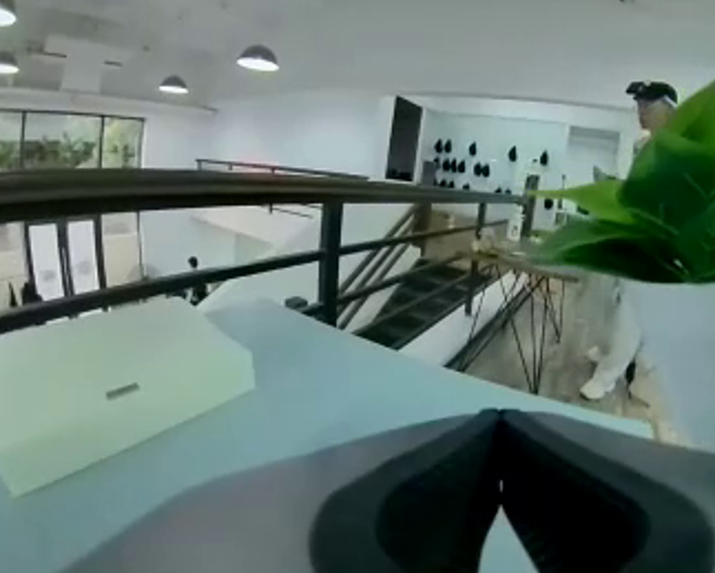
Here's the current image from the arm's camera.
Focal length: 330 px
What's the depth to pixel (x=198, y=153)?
280.4 inches.
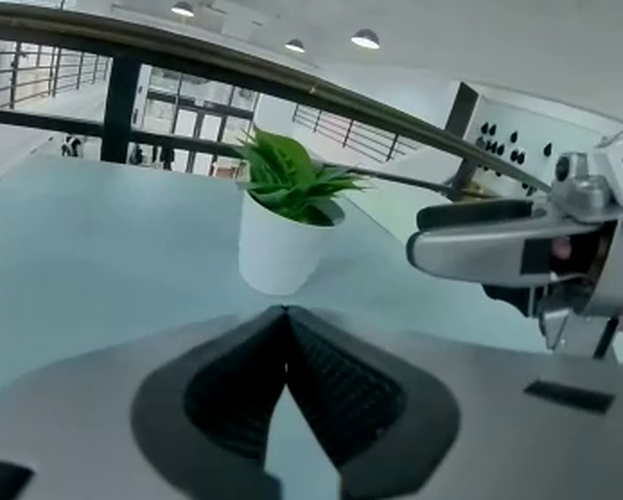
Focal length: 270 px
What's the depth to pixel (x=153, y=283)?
9.7 inches.
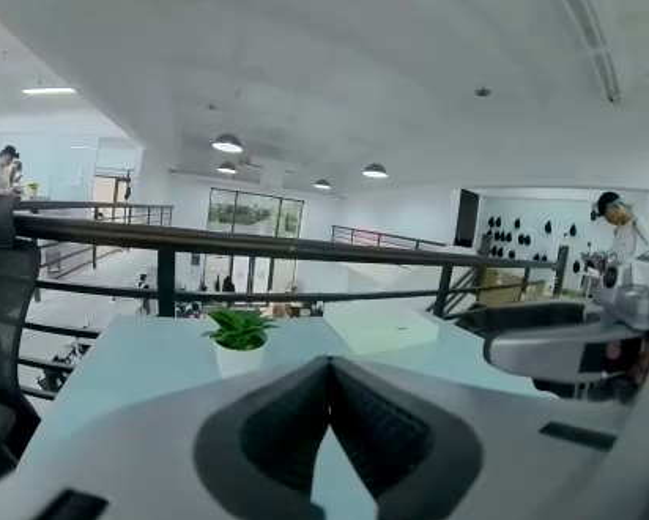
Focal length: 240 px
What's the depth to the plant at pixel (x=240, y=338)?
17.4 inches.
